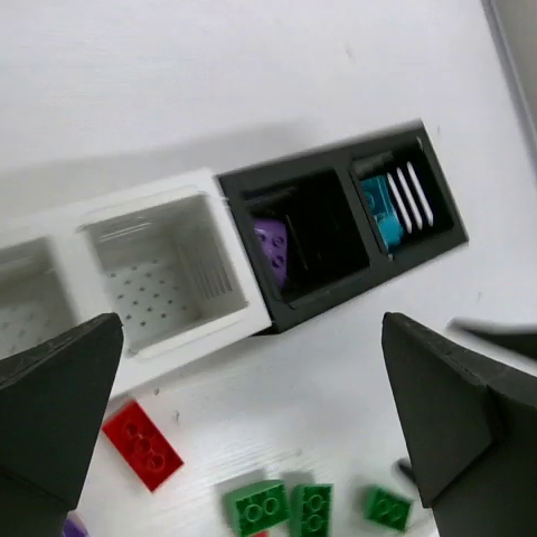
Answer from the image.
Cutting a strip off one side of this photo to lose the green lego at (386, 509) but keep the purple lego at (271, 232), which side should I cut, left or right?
right

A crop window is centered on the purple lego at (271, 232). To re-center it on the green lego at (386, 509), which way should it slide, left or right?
right

